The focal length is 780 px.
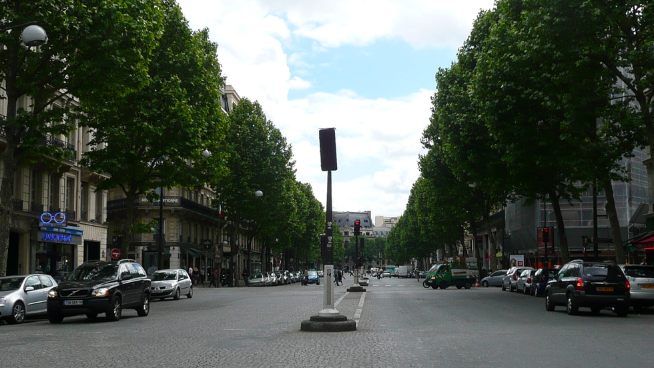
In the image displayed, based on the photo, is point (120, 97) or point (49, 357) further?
point (120, 97)

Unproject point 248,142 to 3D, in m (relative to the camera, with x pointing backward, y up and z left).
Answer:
(-68.39, 3.60, 6.75)

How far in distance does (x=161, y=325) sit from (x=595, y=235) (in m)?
24.0

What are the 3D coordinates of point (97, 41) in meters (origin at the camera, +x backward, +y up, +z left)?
(-24.41, 4.34, 6.99)

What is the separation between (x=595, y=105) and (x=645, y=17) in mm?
5373

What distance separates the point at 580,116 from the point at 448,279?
96.2ft

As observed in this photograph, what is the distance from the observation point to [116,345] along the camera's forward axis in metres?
14.2

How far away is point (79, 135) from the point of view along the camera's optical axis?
46.1 meters

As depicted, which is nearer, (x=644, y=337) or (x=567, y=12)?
(x=644, y=337)

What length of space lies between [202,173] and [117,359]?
25382mm

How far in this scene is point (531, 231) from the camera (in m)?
66.8

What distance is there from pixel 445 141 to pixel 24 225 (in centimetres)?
2171

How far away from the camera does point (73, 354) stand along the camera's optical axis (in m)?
12.8

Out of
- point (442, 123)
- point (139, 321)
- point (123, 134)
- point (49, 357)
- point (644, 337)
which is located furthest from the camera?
point (442, 123)

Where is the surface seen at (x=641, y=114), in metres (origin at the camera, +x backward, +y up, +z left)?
(-25.26, 2.29, -10.31)

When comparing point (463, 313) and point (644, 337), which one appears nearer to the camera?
point (644, 337)

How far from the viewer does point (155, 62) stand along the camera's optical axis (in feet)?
115

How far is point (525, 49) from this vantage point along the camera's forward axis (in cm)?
2808

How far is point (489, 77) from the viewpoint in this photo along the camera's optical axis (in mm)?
31416

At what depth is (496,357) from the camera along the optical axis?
38.3 feet

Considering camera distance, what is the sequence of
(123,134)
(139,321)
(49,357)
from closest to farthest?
1. (49,357)
2. (139,321)
3. (123,134)

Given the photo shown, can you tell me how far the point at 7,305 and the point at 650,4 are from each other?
2112cm

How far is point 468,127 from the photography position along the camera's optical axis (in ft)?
120
